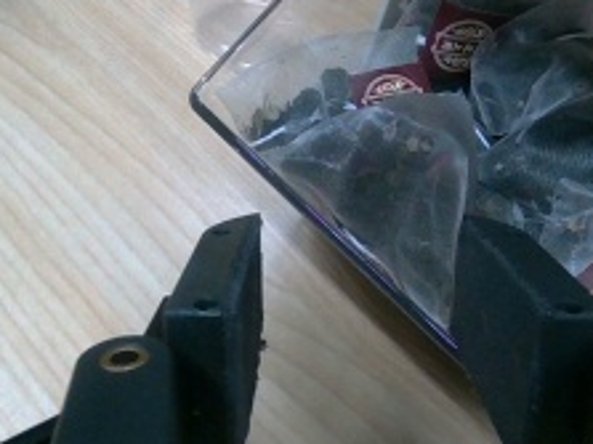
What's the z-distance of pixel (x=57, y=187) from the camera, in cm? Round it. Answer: Somewhere near 21cm.
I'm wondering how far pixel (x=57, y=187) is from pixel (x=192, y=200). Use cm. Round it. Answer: Around 5cm, point to point.
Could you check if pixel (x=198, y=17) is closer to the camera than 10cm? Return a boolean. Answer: False
